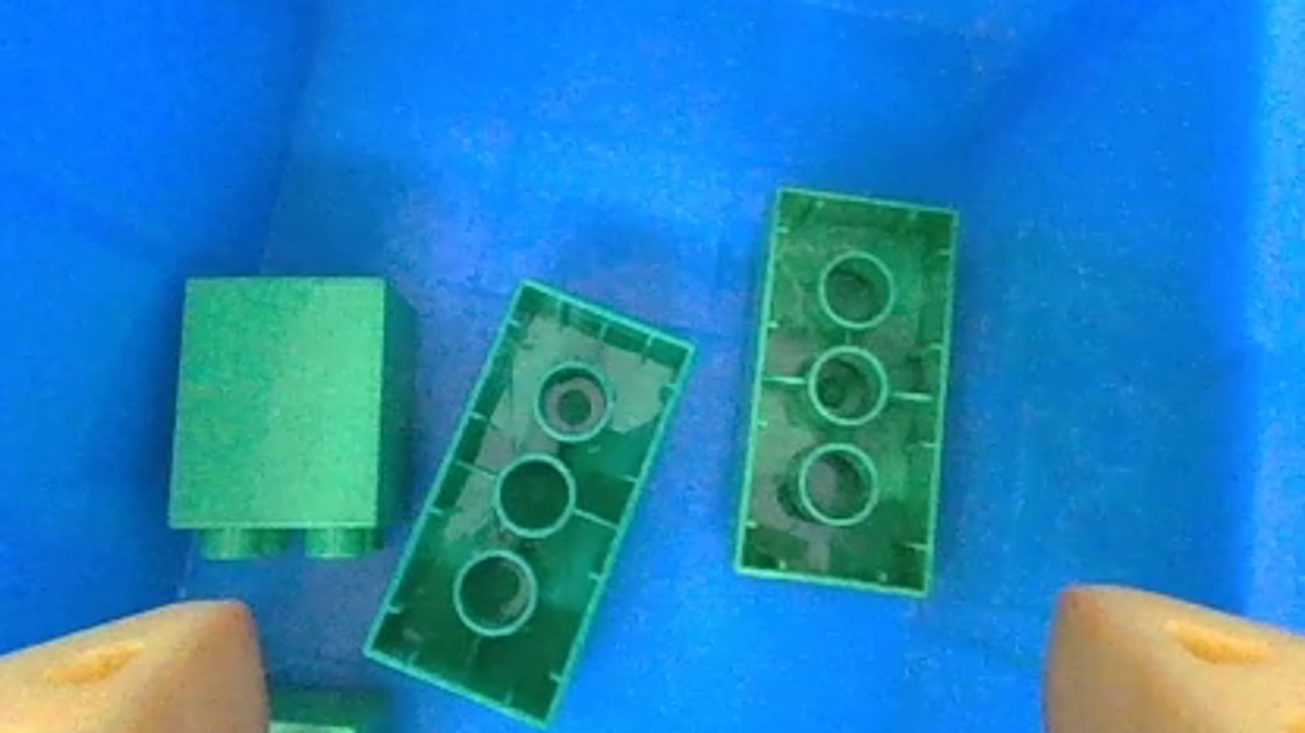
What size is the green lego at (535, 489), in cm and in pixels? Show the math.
Physical size: about 6.4 cm
Opposite edges: (456, 688), (607, 311)
Size in the image = sqrt((607 - 456)^2 + (688 - 311)^2) = 406 px
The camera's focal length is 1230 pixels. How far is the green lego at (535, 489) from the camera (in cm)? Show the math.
Depth = focal length * physical size / size in the image = 1230 * 6.4 / 406 = 19.4 cm
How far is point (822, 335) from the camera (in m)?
0.211
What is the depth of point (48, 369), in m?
0.154
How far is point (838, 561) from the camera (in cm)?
20.2
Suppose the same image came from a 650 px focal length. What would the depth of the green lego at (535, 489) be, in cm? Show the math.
Depth = focal length * physical size / size in the image = 650 * 6.4 / 406 = 10.2 cm
